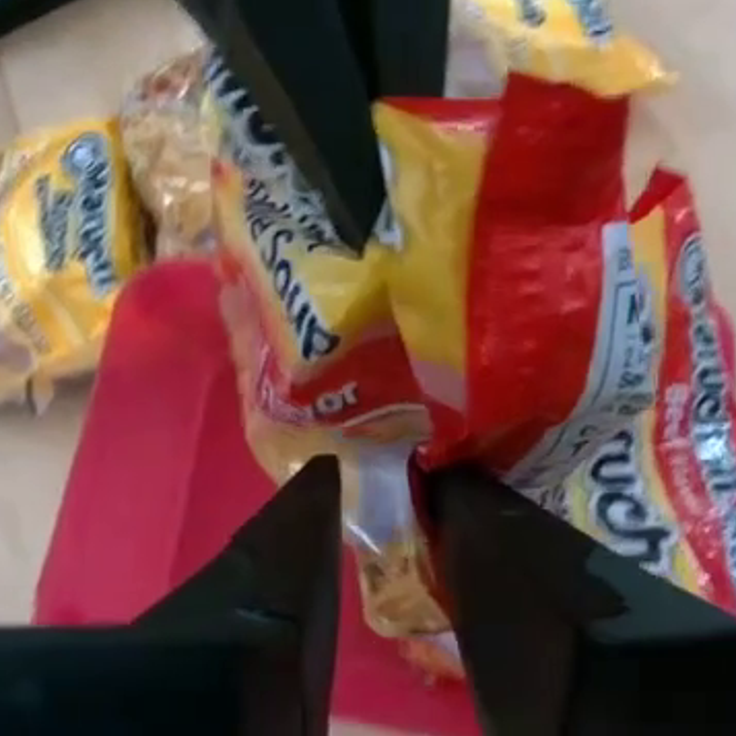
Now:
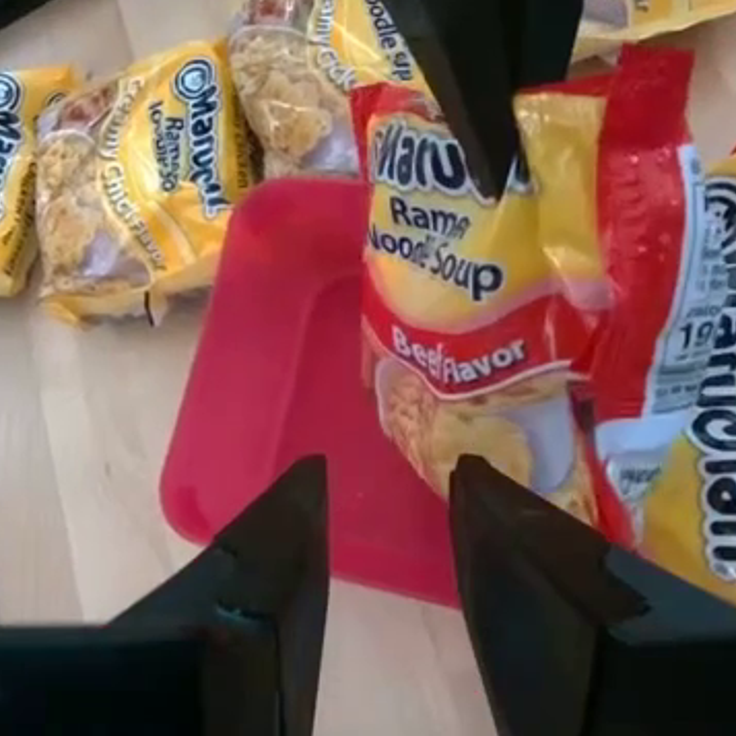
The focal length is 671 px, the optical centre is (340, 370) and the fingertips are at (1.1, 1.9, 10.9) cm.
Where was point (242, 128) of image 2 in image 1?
[135, 205]
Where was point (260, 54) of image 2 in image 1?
[154, 130]
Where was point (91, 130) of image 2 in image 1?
out of view
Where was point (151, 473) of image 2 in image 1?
[30, 575]
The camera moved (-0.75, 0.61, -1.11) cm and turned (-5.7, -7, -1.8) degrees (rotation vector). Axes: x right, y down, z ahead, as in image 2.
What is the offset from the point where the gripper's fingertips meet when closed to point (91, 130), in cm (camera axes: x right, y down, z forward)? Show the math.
Match in image 1: out of view, so can't triangulate
Estimated depth ≈ 30.9 cm
Right of the camera = (x − centre x) × depth ÷ focal length = (91 − 340) × 30.9 ÷ 671 = -11.5 cm
Down from the camera = (y − centre y) × depth ÷ focal length = (130 − 370) × 30.9 ÷ 671 = -11.1 cm
From the fingertips = (right, down, depth) − fingertips = (-11.5, -11.1, 30.9) − (1.1, 1.9, 10.9) = (-12.6, -13.0, 20.0) cm
Between the fingers? no
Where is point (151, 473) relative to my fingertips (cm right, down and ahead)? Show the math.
Match in image 1: (30, 575)
Lens distortion: small, but the shift is too small to rely on once the turn is undone
Estimated depth ≈ 29.6 cm
Right of the camera = (x − centre x) × depth ÷ focal length = (151 − 340) × 29.6 ÷ 671 = -8.3 cm
Down from the camera = (y − centre y) × depth ÷ focal length = (473 − 370) × 29.6 ÷ 671 = 4.5 cm
From the fingertips = (right, down, depth) − fingertips = (-8.3, 4.5, 29.6) − (1.1, 1.9, 10.9) = (-9.4, 2.6, 18.7) cm
Between the fingers? no
